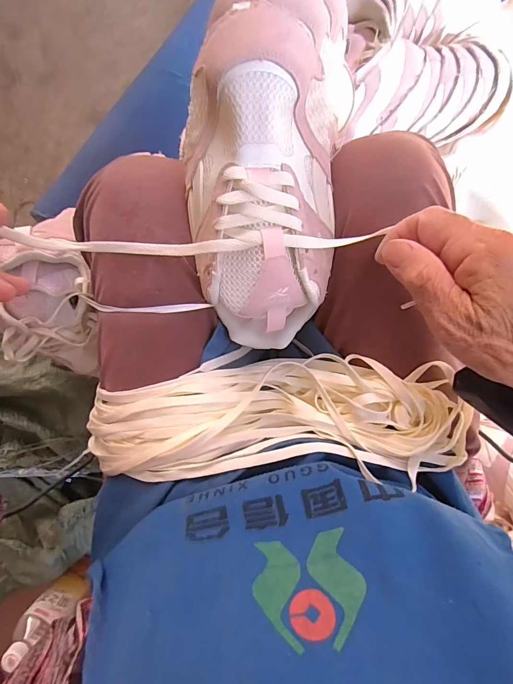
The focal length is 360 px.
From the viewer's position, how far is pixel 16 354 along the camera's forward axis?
15.86 inches

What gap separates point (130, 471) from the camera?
0.974 feet

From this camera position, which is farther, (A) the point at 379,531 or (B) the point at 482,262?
(A) the point at 379,531

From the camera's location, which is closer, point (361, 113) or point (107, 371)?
point (107, 371)

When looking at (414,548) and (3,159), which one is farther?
(3,159)

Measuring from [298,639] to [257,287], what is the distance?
20.5 centimetres

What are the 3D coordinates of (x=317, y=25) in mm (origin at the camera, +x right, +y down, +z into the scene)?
(38, -195, 220)

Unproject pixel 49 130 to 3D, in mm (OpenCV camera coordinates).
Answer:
(-430, -439, 741)

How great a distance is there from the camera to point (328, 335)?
1.045 feet

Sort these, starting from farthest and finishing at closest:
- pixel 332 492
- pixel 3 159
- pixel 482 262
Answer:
1. pixel 3 159
2. pixel 332 492
3. pixel 482 262

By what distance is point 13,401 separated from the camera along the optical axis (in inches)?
23.28

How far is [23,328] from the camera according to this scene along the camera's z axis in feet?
1.287

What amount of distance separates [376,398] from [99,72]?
2.737 ft

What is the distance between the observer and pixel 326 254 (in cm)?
26.7

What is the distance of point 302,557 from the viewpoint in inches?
8.89

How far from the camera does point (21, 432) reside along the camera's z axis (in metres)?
0.587

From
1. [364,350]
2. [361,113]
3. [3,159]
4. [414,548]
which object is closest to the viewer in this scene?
[414,548]

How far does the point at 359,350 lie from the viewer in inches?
11.73

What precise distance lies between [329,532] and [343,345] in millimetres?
146

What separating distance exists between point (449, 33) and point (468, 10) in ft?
0.134

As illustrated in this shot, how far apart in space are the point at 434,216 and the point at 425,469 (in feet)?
0.654

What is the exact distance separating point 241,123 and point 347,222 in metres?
0.104

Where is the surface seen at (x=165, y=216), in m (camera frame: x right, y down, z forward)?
(-0.070, -0.097, 0.276)
